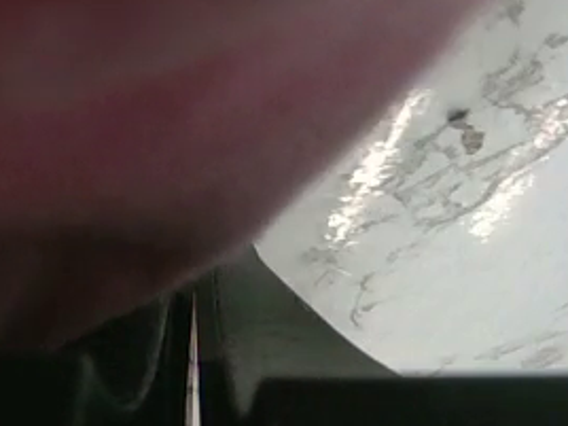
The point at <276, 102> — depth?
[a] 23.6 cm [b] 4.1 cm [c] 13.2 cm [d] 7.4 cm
c
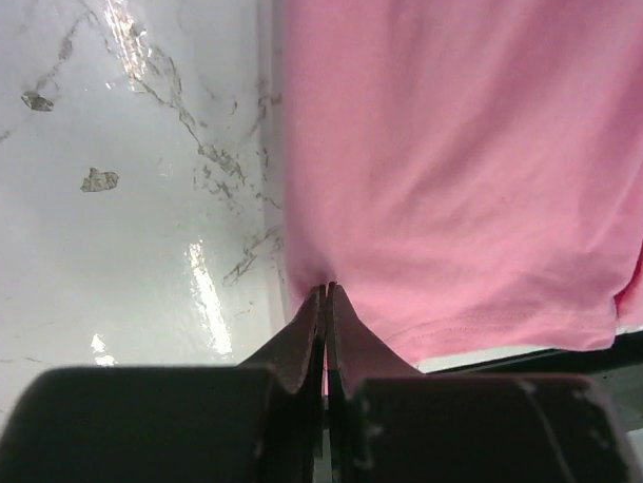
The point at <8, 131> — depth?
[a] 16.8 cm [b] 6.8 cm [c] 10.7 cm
c
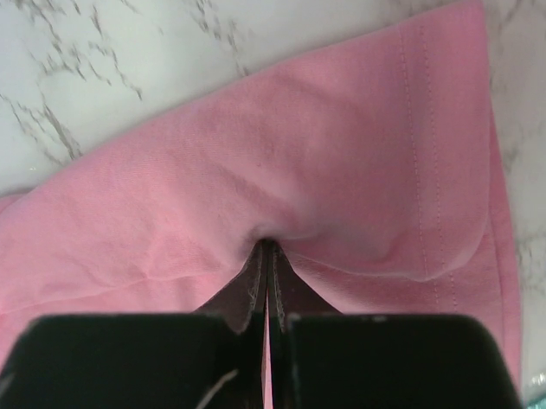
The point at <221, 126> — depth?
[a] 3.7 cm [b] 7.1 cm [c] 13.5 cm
c
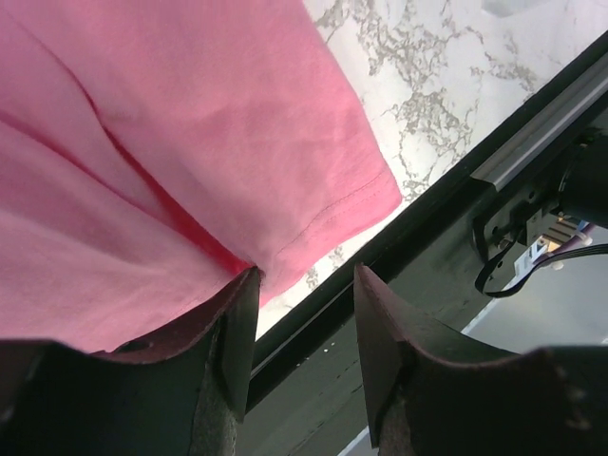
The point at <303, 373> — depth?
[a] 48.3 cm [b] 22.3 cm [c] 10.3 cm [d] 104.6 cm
b
